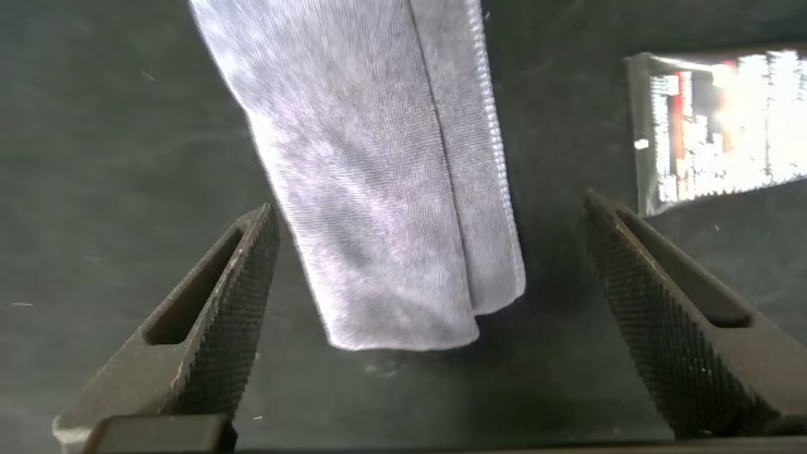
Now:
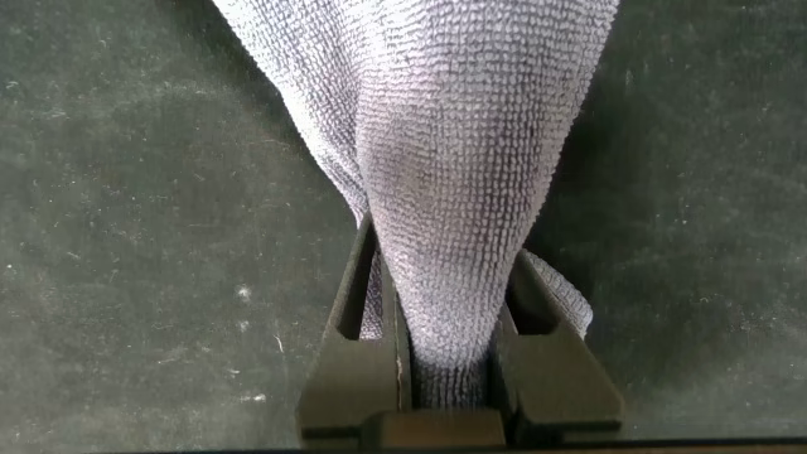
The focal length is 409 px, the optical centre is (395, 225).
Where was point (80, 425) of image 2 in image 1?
hidden
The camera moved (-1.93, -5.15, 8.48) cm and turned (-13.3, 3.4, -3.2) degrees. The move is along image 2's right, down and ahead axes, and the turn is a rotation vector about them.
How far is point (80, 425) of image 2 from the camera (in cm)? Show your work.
Match in image 1: hidden, so can't triangulate
Depth ≈ 14.6 cm
